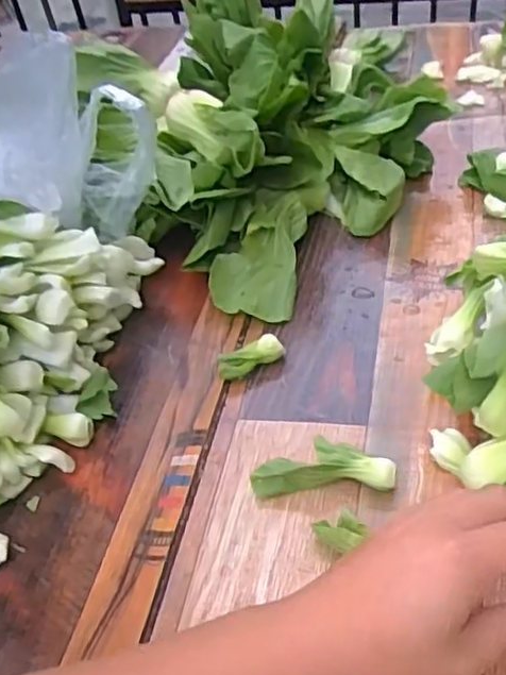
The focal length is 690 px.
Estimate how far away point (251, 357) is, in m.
0.53
